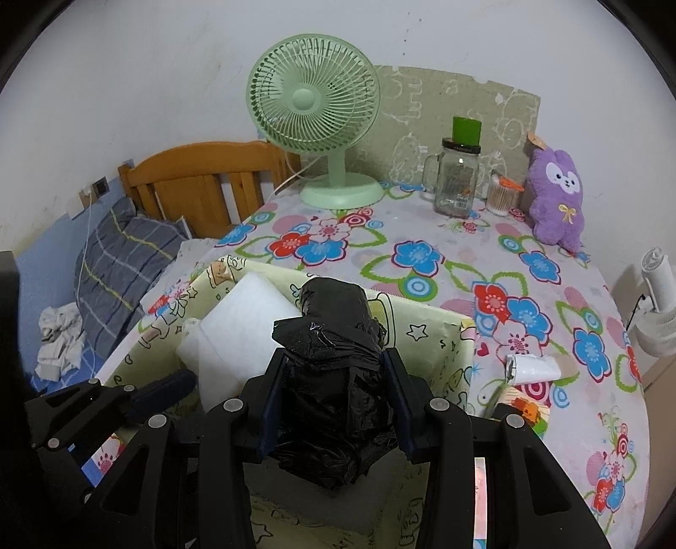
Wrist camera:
> What's the depth of point column 243, row 365 in this frame?
~14.1 cm
> Is point column 485, row 210 nearer to the camera than point column 134, row 389, or the other way round?
point column 134, row 389
> From where the camera stands, is point column 130, row 309 or point column 420, row 427 closer?
point column 420, row 427
> Farther one, point column 345, row 275 or point column 452, row 164?
point column 452, row 164
> Now find how far point column 130, row 309 is from point column 485, row 210.
~98.5 cm
